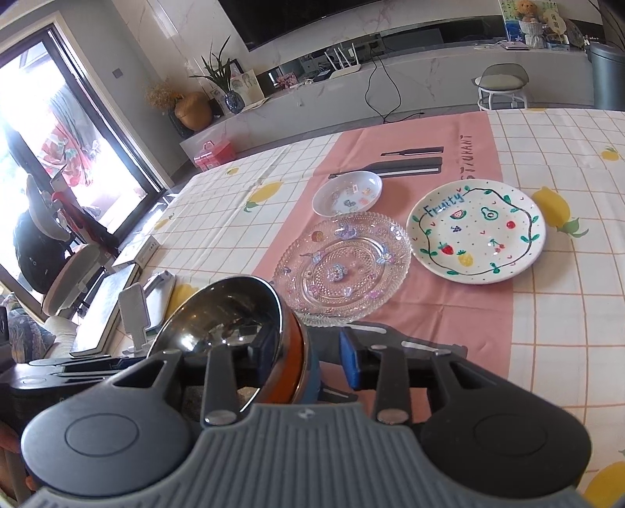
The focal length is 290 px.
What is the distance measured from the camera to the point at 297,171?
19.78 inches

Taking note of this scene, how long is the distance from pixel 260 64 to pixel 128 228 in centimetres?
177.1

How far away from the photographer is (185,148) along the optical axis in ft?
7.614

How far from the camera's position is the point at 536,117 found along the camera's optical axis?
32.9cm

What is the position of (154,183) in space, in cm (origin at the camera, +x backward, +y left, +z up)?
(-246.8, 147.2, 77.0)

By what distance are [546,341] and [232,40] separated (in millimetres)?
2297

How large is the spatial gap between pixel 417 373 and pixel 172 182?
2831mm

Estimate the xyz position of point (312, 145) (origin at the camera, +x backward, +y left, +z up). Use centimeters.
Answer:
(-56.2, -0.8, 23.9)

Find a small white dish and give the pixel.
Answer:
(347, 194)

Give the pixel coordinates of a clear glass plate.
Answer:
(343, 270)

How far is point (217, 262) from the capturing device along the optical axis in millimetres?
414

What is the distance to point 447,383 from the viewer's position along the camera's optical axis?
6.8cm

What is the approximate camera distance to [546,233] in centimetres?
21.1

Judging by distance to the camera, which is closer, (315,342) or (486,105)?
(315,342)

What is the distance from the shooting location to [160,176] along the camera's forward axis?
93.75 inches

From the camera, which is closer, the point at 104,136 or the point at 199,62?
the point at 199,62

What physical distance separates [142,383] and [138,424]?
24mm

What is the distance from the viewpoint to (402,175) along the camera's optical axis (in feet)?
1.190

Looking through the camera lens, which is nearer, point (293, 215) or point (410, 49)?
point (293, 215)
